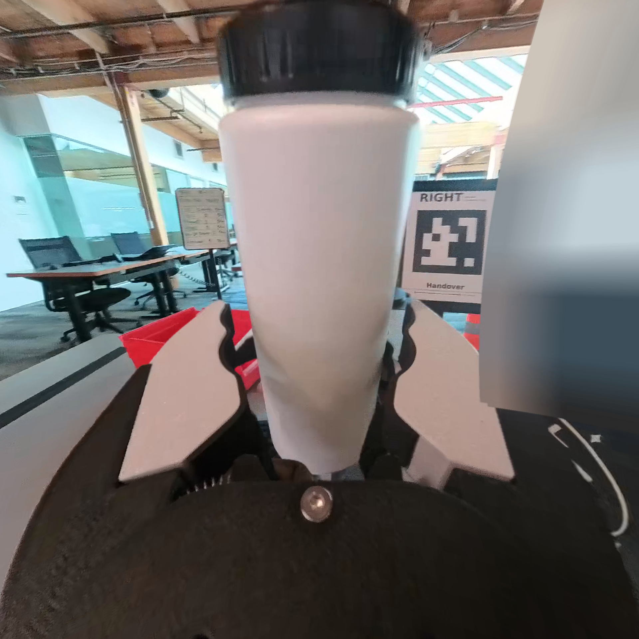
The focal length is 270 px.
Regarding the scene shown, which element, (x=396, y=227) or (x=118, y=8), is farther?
(x=118, y=8)

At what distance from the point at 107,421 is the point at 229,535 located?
4.7 centimetres

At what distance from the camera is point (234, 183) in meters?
0.088

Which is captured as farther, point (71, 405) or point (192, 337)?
point (71, 405)

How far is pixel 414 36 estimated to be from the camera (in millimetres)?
70

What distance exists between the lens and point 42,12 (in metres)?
2.744

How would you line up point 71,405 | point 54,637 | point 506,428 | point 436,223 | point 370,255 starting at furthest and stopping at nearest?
point 436,223, point 71,405, point 370,255, point 506,428, point 54,637

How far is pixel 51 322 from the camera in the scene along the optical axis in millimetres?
3279

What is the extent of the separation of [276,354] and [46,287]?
3.283 metres

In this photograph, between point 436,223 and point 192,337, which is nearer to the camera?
point 192,337

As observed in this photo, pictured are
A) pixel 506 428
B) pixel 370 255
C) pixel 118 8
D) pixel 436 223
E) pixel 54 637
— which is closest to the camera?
pixel 54 637

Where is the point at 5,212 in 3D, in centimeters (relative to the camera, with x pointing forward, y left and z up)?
(395.6, 463.3, 157.9)

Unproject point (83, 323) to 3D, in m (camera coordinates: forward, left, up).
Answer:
(2.248, 1.977, -0.035)

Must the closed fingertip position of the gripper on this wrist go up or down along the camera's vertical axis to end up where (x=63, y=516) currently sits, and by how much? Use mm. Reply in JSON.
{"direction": "down", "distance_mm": 47}

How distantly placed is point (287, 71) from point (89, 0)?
530.5 centimetres

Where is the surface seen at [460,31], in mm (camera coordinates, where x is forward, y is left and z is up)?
(3158, -1661, 3394)

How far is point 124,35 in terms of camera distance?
3.443 metres

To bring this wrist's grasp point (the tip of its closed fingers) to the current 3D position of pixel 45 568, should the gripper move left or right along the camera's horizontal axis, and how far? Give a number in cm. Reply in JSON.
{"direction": "left", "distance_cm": 4.6}

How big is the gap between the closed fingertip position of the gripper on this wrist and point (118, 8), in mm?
5289

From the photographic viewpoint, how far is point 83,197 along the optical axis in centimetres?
458.6

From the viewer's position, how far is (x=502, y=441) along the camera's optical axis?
64 millimetres

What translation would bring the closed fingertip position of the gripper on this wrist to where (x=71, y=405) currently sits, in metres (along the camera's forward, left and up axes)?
(0.364, 0.470, -0.173)

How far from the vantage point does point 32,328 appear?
10.345 ft

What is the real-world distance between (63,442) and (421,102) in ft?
21.271

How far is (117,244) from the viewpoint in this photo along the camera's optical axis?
351.0 centimetres

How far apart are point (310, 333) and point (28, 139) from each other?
6668 millimetres

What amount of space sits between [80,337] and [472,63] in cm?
622.0
